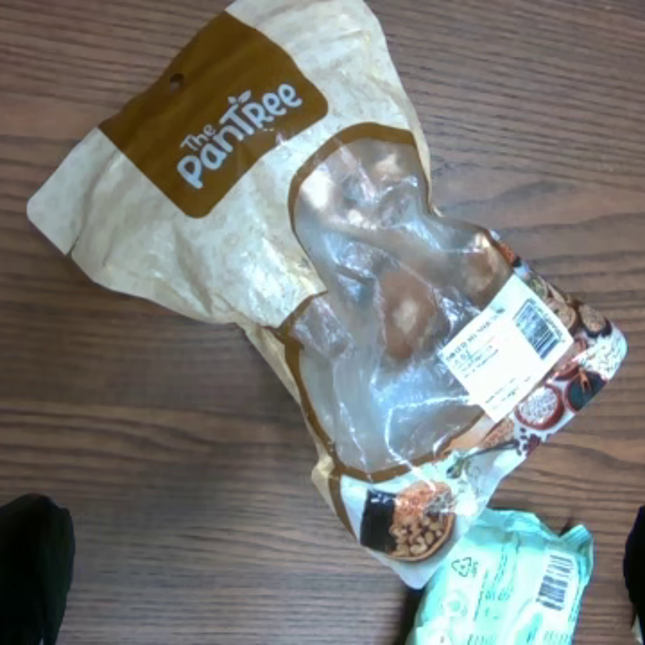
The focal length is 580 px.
Prompt: If arms enter from the left and right edges of the photo and the nearer arm always does the grasp, should the left arm take the little green packet at (x=511, y=579)?
Response: No

Prompt: Which way should I slide the picture under the crop box to centre the little green packet at (x=511, y=579), left or right?
Response: Left

